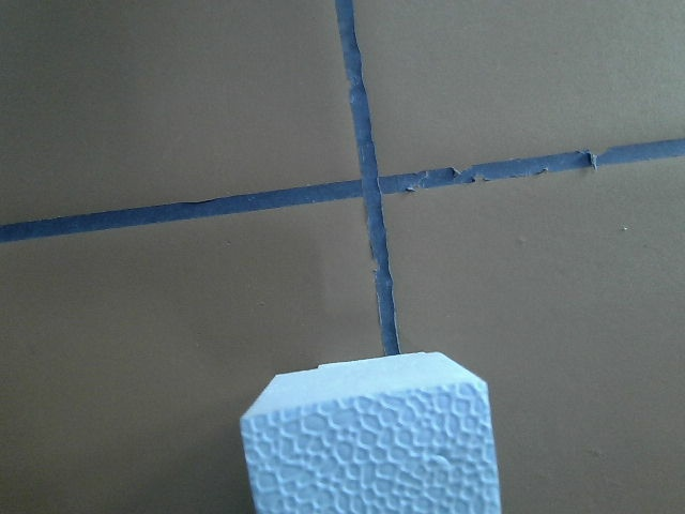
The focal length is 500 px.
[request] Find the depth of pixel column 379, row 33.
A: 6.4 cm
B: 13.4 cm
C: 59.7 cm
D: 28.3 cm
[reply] D
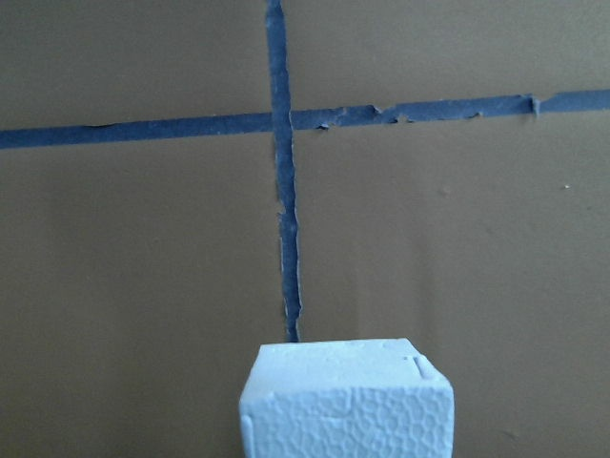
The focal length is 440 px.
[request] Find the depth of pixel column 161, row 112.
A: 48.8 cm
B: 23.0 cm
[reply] B
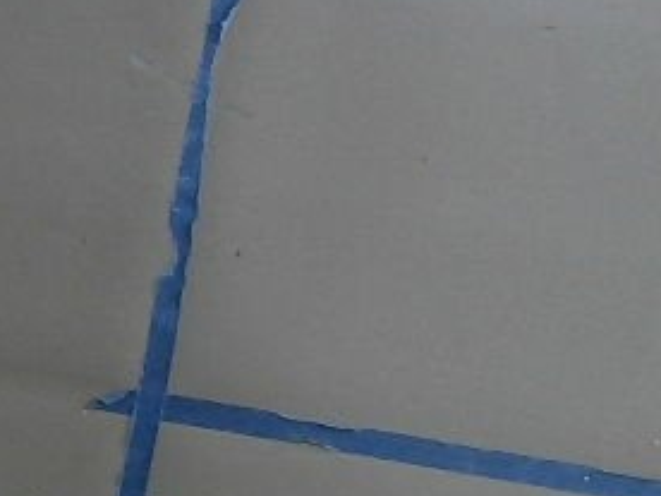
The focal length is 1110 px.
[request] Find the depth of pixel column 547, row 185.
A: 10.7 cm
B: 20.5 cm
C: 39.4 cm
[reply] C
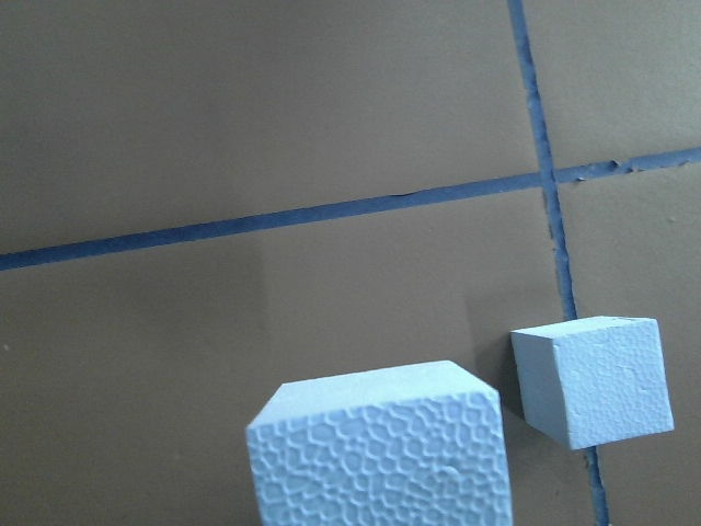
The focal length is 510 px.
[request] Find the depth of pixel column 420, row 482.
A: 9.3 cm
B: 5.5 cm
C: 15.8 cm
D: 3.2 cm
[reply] C
